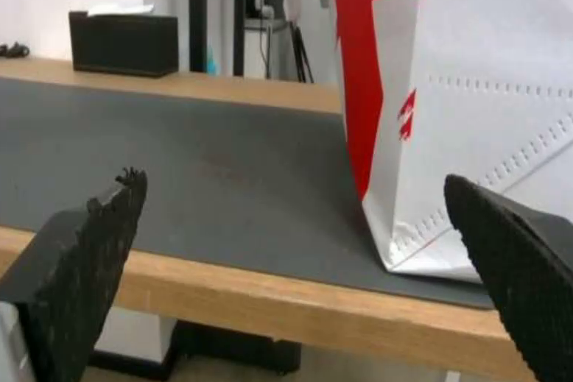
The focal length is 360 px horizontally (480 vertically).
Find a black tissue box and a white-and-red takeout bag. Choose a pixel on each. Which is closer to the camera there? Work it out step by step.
Black tissue box: pixel (125, 44), depth ≈ 75.1 cm
White-and-red takeout bag: pixel (476, 27), depth ≈ 20.9 cm
Compare the depths: 20.9 < 75.1
Closer to the camera: white-and-red takeout bag
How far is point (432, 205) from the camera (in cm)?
23.8
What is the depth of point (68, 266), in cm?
8.2
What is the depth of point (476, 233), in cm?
10.7
